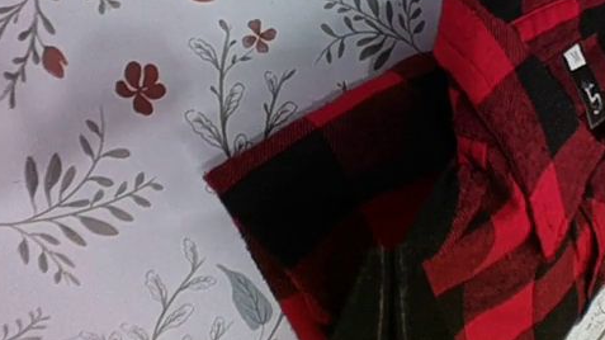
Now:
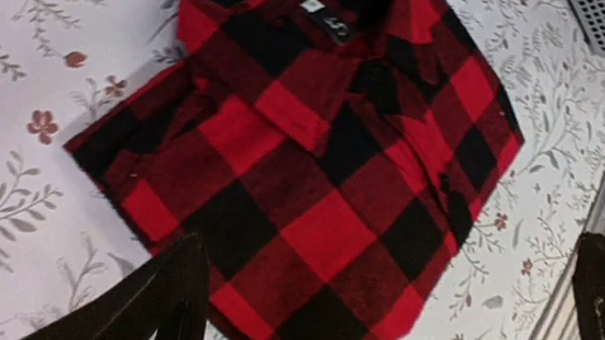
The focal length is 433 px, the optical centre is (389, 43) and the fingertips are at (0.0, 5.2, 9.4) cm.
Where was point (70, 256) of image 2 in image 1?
[164, 268]
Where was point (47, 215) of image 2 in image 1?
[136, 214]
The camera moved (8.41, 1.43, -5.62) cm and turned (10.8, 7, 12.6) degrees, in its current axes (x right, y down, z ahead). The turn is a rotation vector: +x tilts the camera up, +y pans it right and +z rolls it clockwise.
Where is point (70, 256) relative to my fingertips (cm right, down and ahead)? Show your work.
Same point in image 1: (164, 268)
Lens distortion: too large to triangulate
Estimated depth ≈ 15.4 cm
Right of the camera ≈ -15.6 cm
Down from the camera ≈ 10.4 cm
From the fingertips = (right, down, depth) − fingertips = (-15.6, 10.4, 15.4) − (0.0, 5.2, 9.4) = (-15.6, 5.2, 6.0) cm
Between the fingers? no
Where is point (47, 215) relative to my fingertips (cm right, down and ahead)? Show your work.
Same point in image 1: (136, 214)
Lens distortion: too large to triangulate
Estimated depth ≈ 15.4 cm
Right of the camera ≈ -16.7 cm
Down from the camera ≈ 8.3 cm
From the fingertips = (right, down, depth) − fingertips = (-16.7, 8.3, 15.4) − (0.0, 5.2, 9.4) = (-16.7, 3.1, 6.0) cm
Between the fingers? no
